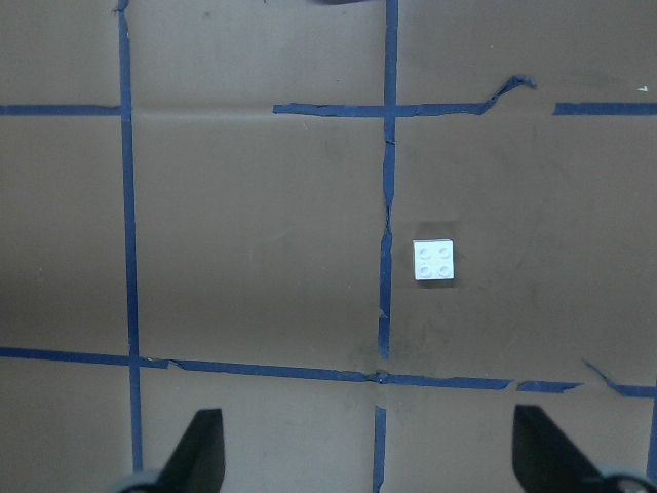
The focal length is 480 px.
What's the z-distance of the spot at pixel (640, 23) from the camera?
(A) 728 millimeters
(B) 377 millimeters
Answer: B
What's the depth of the spot at pixel (368, 269) in this frame?
(A) 139 millimeters
(B) 244 millimeters
(C) 427 millimeters
(D) 79 millimeters
Answer: C
Could you work out the distance between the spot at pixel (336, 156) and the spot at pixel (640, 23)?
(A) 265 millimeters
(B) 577 millimeters
Answer: A
Depth of the spot at pixel (137, 77) from the viewer?
(A) 432 millimeters
(B) 234 millimeters
Answer: A
Distance from the spot at pixel (26, 27) to the spot at pixel (552, 141)?
(A) 483 millimeters
(B) 220 millimeters
Answer: A
